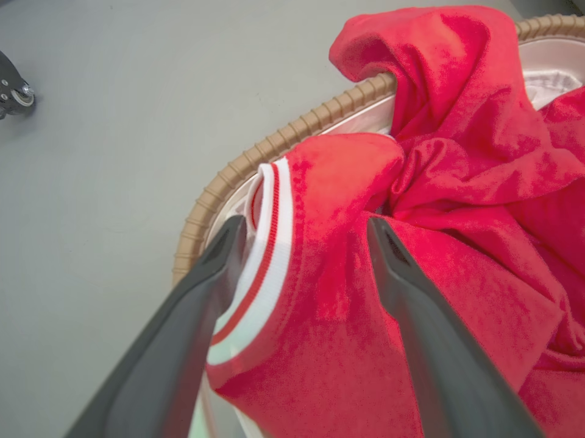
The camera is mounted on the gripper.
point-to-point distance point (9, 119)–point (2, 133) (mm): 18
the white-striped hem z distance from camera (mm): 112
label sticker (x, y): Label sticker not visible
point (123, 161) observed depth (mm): 311
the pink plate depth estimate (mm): Not found
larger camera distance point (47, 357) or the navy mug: Navy mug not visible
